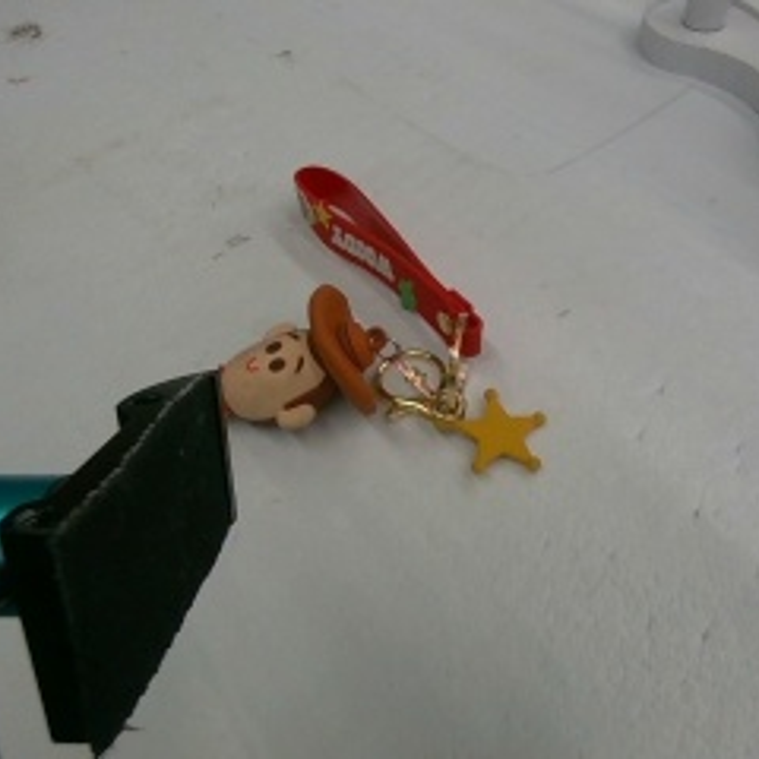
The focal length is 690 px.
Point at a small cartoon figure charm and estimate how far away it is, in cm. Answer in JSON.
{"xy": [305, 365], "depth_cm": 19.4}
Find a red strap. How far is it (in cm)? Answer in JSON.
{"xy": [349, 226], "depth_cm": 24.0}
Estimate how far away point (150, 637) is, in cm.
7.5
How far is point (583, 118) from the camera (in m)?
0.306
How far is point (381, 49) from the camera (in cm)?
35.2
